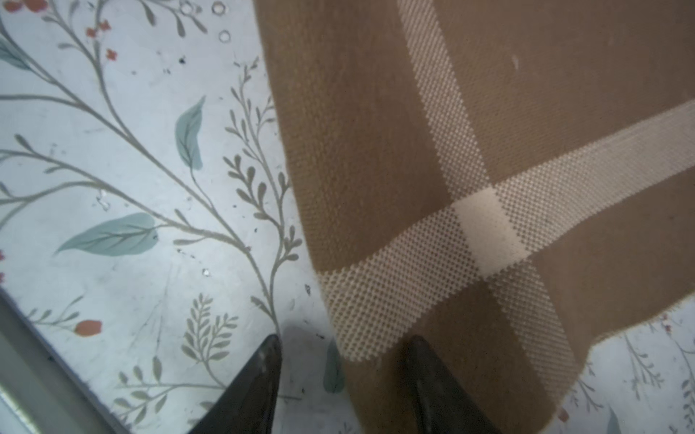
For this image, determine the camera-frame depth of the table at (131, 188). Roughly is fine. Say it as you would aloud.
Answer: ninety-six millimetres
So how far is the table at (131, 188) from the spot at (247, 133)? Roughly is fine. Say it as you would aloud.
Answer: forty-nine millimetres
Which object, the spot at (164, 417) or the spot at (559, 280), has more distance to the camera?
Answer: the spot at (559, 280)
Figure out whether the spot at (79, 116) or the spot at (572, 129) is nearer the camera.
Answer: the spot at (79, 116)
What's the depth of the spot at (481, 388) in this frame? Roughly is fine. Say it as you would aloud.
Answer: one hundred six millimetres
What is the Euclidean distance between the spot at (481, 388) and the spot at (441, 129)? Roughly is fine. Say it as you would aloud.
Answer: one hundred nine millimetres
